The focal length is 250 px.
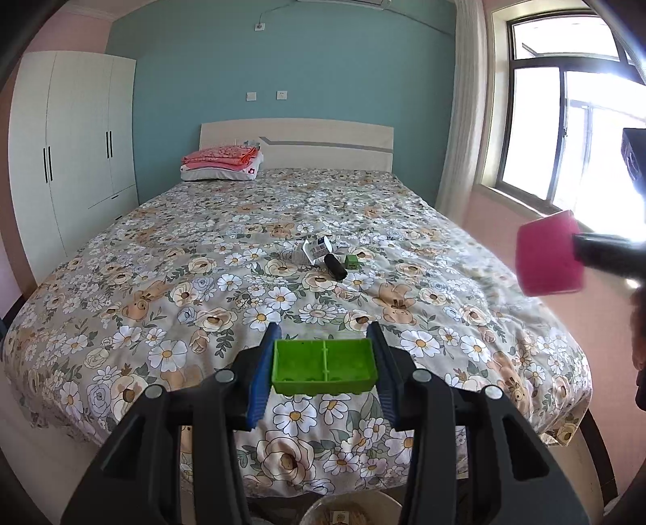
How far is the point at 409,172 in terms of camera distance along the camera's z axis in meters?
2.15

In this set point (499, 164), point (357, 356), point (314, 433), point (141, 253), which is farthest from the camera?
point (499, 164)

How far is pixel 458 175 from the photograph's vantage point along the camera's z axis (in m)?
1.79

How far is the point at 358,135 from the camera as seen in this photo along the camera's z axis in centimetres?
195.4

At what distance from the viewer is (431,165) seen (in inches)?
83.08

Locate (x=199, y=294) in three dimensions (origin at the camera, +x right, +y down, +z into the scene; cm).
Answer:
(-30.0, 6.1, 53.1)

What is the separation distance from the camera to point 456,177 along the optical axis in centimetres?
181.1

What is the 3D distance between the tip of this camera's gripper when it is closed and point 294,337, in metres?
0.34

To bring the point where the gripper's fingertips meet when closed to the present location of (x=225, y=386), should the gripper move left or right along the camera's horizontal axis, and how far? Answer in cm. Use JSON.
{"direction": "left", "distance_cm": 3.1}

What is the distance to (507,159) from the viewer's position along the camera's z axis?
1.48 meters

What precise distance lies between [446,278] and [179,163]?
248.4 centimetres

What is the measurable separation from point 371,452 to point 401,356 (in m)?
0.30

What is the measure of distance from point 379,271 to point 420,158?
6.256ft

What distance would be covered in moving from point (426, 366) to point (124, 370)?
0.55 m

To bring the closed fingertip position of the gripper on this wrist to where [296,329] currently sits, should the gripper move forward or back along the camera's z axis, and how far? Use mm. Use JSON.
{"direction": "forward", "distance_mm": 340}

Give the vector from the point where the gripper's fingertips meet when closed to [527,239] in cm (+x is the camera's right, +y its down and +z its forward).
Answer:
(15.1, -5.7, 0.9)

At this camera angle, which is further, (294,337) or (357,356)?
(294,337)

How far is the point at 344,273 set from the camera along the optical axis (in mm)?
634

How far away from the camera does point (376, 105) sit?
184.3 cm

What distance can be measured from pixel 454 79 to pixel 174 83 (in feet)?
8.95

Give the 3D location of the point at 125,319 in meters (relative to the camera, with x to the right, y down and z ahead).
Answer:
(-0.453, 0.115, 0.416)

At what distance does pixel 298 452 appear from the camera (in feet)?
0.89

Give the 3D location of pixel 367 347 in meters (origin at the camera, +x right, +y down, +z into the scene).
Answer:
(0.018, 0.034, 0.102)

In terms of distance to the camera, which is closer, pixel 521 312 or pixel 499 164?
pixel 521 312

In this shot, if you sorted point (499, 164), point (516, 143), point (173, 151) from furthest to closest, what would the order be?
point (173, 151) > point (499, 164) > point (516, 143)

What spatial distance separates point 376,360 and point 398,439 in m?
0.30

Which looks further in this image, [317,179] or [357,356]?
[317,179]
